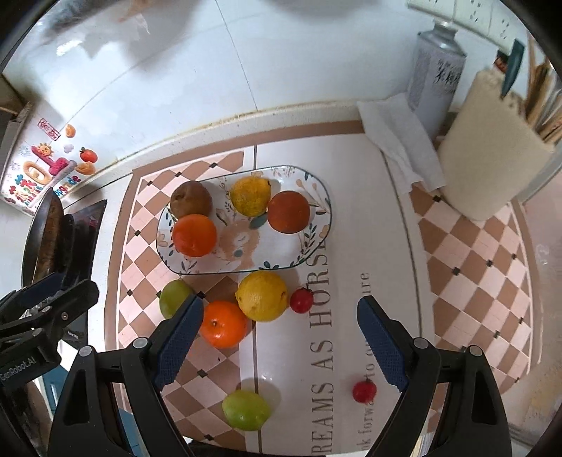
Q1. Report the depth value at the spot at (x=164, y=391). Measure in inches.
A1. 10.1in.

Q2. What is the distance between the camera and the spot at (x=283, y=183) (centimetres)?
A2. 32.6cm.

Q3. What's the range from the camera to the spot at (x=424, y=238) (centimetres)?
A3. 26.8cm.

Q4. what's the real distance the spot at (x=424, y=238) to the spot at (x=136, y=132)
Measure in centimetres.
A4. 57.3cm.

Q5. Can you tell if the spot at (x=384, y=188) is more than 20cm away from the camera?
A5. Yes.

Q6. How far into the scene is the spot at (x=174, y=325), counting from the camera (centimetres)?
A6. 8.1cm.

